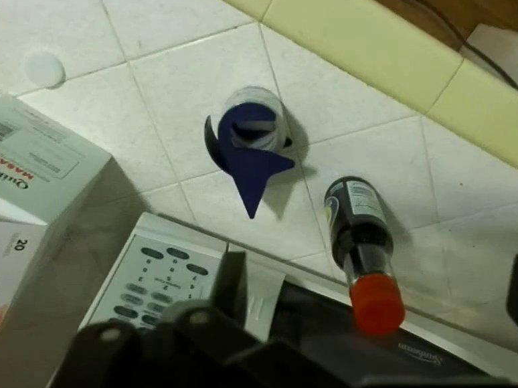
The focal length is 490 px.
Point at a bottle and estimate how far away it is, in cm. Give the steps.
Position in the image: (362, 241)
Edge pixels: (334, 260), (391, 251)
Apparent size = √((391 − 334)² + (260 − 251)²) = 58 px
Real size ≈ 4.3 cm
Depth = focal length × real size ÷ apparent size = 490 × 4.3 ÷ 58 = 36.3 cm
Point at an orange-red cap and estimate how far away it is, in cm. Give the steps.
Position in the image: (374, 292)
Edge pixels: (369, 274), (384, 334)
Apparent size = √((384 − 369)² + (334 − 274)²) = 62 px
Real size ≈ 3.9 cm
Depth = focal length × real size ÷ apparent size = 490 × 3.9 ÷ 62 = 30.8 cm
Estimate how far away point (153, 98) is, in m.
0.42
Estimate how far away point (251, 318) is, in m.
0.34
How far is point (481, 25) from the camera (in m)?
1.28
